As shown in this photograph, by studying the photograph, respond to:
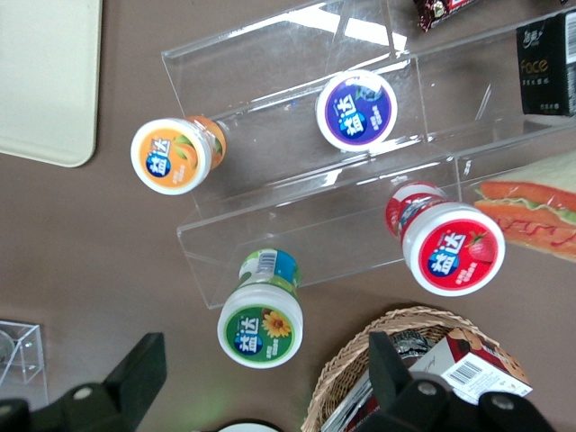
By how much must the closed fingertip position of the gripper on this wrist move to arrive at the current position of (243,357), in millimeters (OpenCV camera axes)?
(-22, 40, 73)

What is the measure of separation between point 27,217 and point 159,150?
1.072 ft

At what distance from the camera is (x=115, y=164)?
42.5 cm

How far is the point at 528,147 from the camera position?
26.5 centimetres

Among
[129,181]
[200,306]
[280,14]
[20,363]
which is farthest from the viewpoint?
[20,363]

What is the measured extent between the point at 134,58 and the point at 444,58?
34.5cm

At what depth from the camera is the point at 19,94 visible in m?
0.403

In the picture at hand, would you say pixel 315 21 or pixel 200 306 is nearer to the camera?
pixel 315 21

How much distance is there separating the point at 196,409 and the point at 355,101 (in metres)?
0.521

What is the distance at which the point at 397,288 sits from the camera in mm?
463

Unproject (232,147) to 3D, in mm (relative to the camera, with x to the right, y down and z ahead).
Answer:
(-71, -83, 414)

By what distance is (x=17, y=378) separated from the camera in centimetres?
52.9

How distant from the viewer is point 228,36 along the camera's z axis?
0.379 meters

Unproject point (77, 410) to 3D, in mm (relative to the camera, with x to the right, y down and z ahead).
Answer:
(-56, 51, 89)

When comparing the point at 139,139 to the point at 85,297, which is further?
the point at 85,297

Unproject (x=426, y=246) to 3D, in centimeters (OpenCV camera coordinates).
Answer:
(7.8, 1.7, 20.0)

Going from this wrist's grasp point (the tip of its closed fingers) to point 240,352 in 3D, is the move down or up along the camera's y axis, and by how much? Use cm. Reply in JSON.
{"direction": "down", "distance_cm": 3.6}

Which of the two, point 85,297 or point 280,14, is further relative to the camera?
point 85,297

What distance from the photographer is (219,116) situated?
0.404 m

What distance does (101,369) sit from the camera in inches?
20.45

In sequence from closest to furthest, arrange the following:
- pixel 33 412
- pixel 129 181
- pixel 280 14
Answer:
pixel 33 412 → pixel 280 14 → pixel 129 181

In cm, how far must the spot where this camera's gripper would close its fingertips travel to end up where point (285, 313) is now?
6.3

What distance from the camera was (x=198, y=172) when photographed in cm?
25.2

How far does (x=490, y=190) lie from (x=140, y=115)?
373mm

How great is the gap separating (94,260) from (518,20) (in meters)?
0.582

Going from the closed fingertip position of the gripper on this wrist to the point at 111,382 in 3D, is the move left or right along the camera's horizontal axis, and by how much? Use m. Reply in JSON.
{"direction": "left", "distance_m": 0.046}

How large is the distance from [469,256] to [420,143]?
235 millimetres
